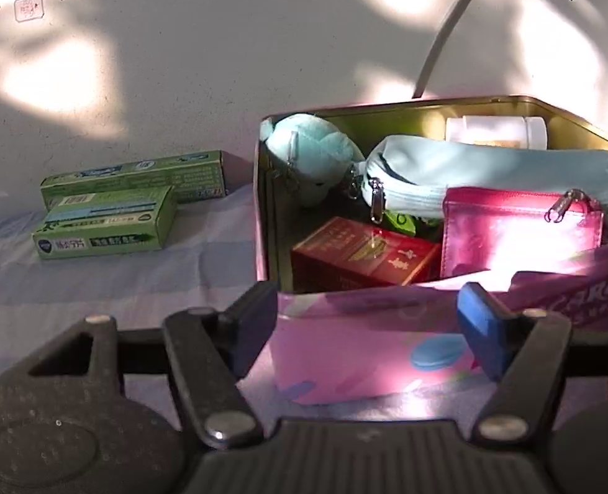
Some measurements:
closer one? the red box at (361, 252) / pixel (326, 370)
Use a full sentence. Depth-wise, of the red box at (361, 252) and pixel (326, 370), the nearer is pixel (326, 370).
Compare the white jar at (494, 131) with pixel (471, 383): which one is closer to the camera? Use a full sentence. Checking the white jar at (494, 131) against pixel (471, 383), the one with less depth is pixel (471, 383).
Depth estimate for the pink biscuit tin at (575, 291), please. No need to be exact. Use a full sentence. The pink biscuit tin at (575, 291) has a depth from the camera of 21 cm.
How far away from the viewer does the teal plush toy at (309, 156) sit? No need to be exact. Use a full sentence. The depth of the teal plush toy at (309, 156) is 35 cm.
